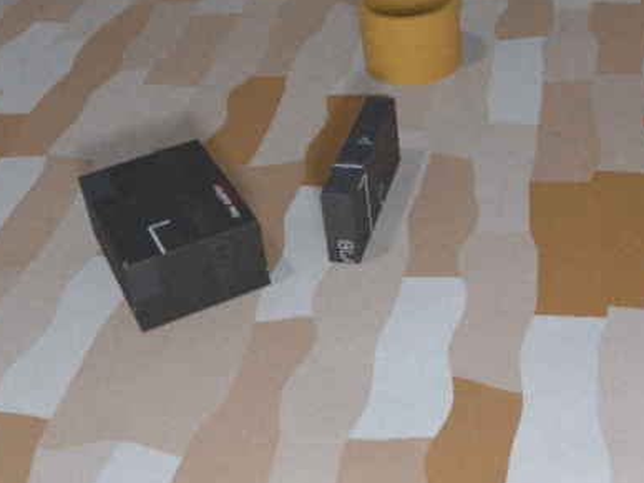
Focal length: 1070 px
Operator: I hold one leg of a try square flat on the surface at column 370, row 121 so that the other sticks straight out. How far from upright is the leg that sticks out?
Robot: Approximately 1 deg.
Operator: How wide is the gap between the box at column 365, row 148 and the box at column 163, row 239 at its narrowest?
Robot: Approximately 31 millimeters.
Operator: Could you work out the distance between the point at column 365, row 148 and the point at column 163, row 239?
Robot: Approximately 111 millimeters.
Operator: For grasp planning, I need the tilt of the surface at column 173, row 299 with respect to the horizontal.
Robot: Approximately 90 deg.
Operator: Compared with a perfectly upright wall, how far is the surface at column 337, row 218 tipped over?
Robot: Approximately 0 deg.
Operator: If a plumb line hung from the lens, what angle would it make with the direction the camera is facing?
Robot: Approximately 54 deg.
